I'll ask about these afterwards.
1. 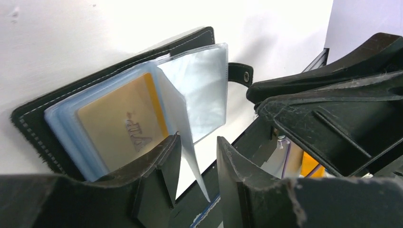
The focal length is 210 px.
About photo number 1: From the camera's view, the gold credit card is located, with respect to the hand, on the left.
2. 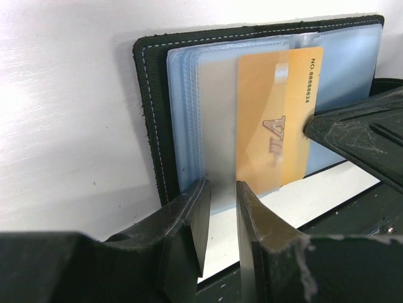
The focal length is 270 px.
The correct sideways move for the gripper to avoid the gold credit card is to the left.
